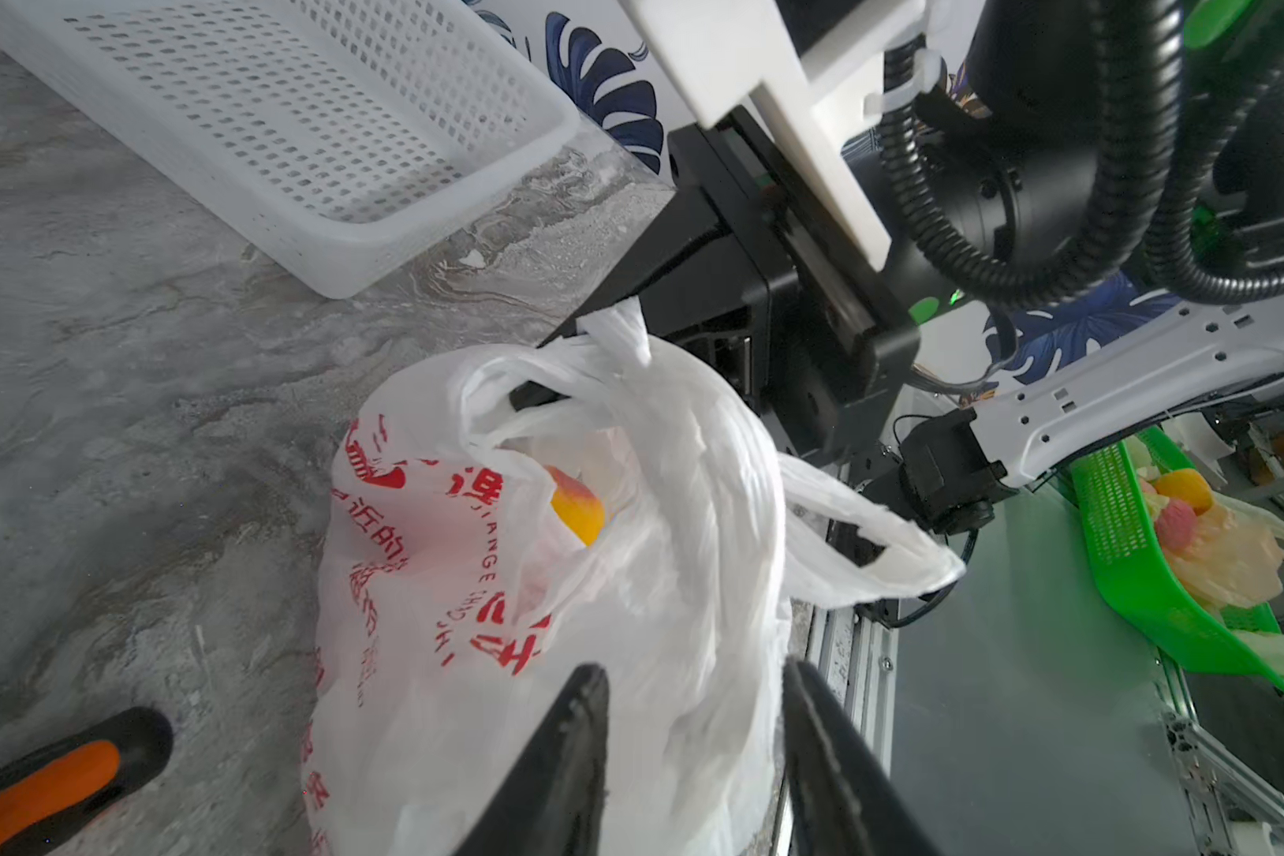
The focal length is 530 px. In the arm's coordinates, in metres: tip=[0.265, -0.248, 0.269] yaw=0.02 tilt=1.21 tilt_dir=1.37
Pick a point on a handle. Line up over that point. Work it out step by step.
Handle: at (108, 760)
Spot straight below the gripper: (448, 798)
Gap right in the image ≈ -0.129 m
Gap up in the image ≈ 0.005 m
Image right, in the arm's axes = (cos(yaw), sin(yaw)) = (cos(0.02), sin(0.02)) = (1.000, 0.020)
Image up, in the arm's axes = (-sin(yaw), cos(yaw)) = (-0.020, 1.000)
Move = gap right × image right + gap up × image up = -0.129 × (1.000, 0.020) + 0.005 × (-0.020, 1.000) = (-0.129, 0.002) m
Target = tip + move = (0.265, -0.248) + (-0.129, 0.002) = (0.136, -0.246) m
Length of the move = √((-0.129)² + 0.002²) = 0.129 m
Lined up before moving (within 0.02 m)? 0.129 ≥ 0.02, so no
